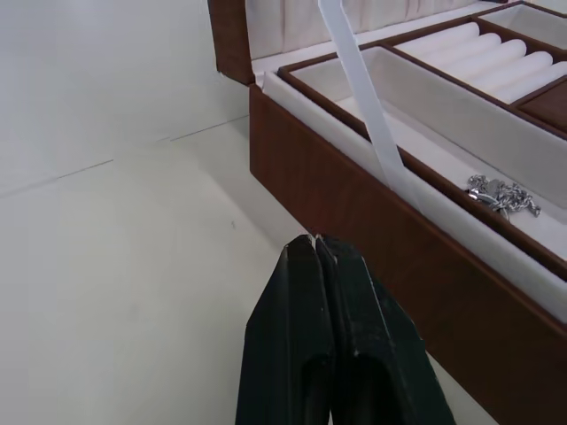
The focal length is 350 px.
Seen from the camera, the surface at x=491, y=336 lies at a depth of 0.10m.
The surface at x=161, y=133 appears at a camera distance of 0.22m.
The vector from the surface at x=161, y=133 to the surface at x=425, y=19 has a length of 0.19m.
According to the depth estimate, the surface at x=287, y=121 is 0.15m from the camera.
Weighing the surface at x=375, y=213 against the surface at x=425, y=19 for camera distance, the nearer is the surface at x=375, y=213.
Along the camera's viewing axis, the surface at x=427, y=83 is 0.17m out.
